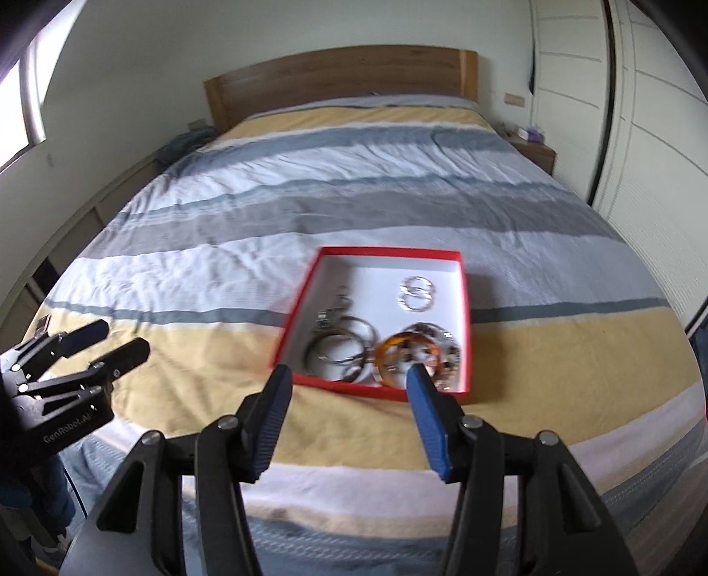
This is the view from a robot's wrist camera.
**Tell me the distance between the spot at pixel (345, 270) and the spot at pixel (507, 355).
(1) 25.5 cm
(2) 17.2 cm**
(1) 25.5 cm

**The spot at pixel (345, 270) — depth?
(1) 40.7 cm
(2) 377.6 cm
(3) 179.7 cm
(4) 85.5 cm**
(1) 40.7 cm

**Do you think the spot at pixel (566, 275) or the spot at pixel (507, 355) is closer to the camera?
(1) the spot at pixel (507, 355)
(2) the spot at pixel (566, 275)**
(1) the spot at pixel (507, 355)

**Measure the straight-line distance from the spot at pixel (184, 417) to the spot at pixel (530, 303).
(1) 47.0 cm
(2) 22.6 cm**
(1) 47.0 cm

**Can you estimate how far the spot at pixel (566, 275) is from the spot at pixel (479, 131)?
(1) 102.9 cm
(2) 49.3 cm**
(1) 102.9 cm

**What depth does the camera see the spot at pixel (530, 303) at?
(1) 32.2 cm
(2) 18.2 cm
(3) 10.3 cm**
(1) 32.2 cm

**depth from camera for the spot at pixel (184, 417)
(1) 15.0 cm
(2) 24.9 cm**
(2) 24.9 cm

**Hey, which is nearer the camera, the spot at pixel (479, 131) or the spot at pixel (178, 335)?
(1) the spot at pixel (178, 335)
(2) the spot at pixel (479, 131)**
(1) the spot at pixel (178, 335)

